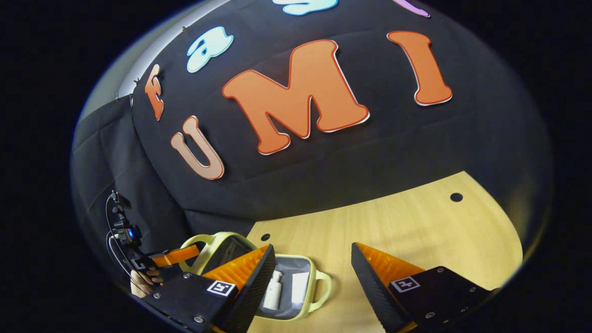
The distance of the suitcase at [286, 294] from the table at [413, 233] is about 47 centimetres.
The suitcase at [286, 294] lies at roughly 35 centimetres from the camera.
The photo places the spot at [394, 120] at a depth of 40 centimetres.
The depth at the spot at [443, 156] is 43 centimetres.
Along the camera's viewing axis, the table at [413, 233] is 39 centimetres out.
Seen from the camera, the spot at [408, 89] lies at a depth of 33 centimetres.
The front-to-back separation from the spot at [283, 124] back to the spot at [310, 233] is 17 centimetres.
